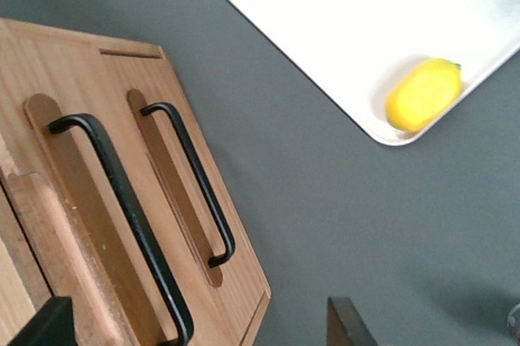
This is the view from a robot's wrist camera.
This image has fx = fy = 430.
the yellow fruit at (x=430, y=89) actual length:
8.1 cm
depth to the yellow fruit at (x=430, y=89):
41.2 cm
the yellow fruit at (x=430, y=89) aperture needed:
5.0 cm
